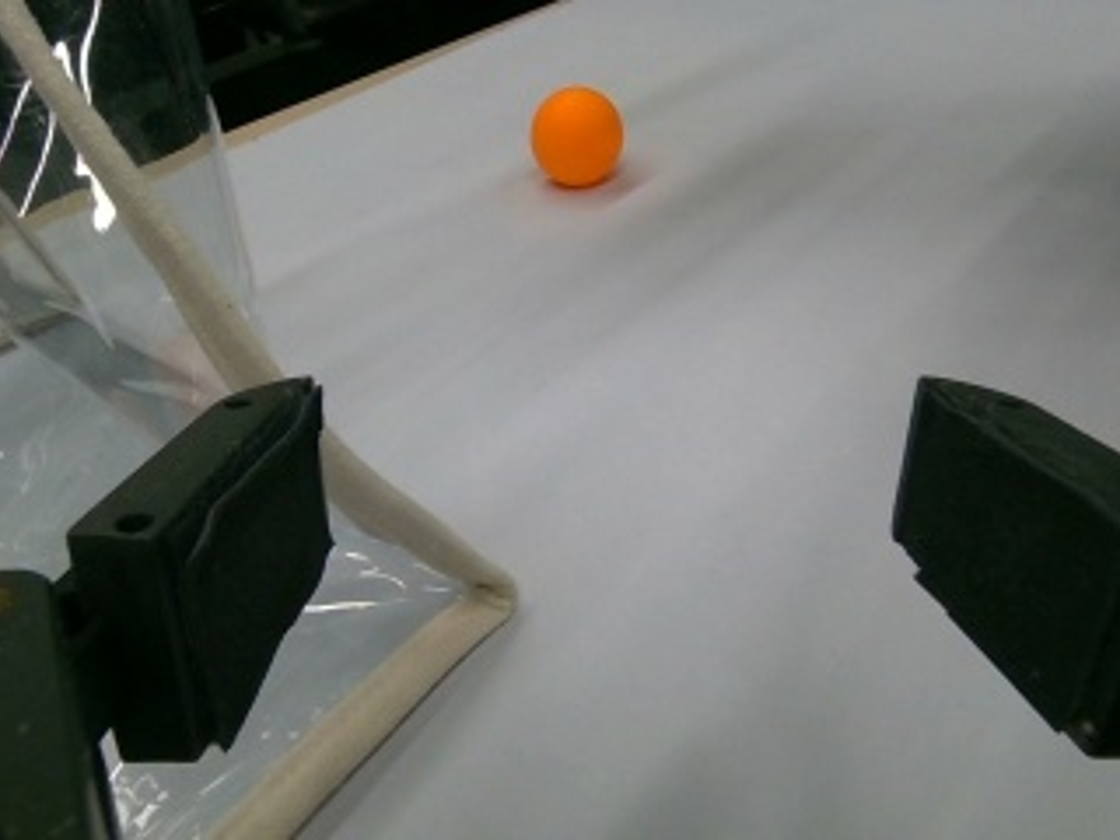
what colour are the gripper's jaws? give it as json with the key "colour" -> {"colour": "black"}
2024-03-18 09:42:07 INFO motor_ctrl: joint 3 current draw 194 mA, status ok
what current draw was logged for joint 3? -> 194 mA
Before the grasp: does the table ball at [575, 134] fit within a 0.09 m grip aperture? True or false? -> true
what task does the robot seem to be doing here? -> maybe putting a ball in a clear bag
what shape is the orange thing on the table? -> it's round, like a sphere.
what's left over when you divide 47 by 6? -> 5
